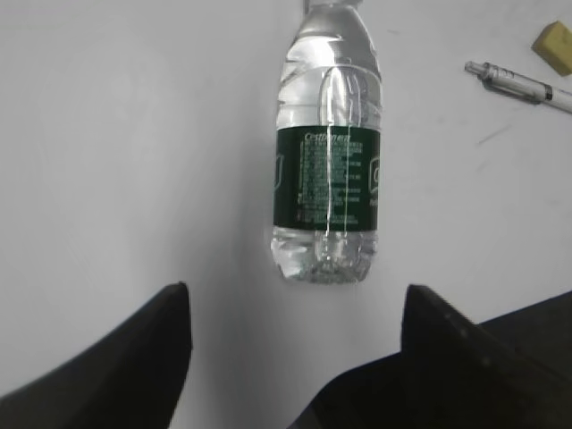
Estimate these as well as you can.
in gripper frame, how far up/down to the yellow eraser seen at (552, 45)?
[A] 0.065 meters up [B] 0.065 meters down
[A] 0.065 meters up
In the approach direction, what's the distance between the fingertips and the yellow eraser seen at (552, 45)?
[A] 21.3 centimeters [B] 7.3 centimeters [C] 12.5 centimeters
[A] 21.3 centimeters
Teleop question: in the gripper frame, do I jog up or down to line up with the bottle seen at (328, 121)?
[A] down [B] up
[B] up
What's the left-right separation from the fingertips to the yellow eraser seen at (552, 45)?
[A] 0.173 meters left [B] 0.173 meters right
[B] 0.173 meters right
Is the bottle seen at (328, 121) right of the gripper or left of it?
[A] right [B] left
[A] right
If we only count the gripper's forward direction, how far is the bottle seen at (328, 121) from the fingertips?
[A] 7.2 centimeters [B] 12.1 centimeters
[B] 12.1 centimeters
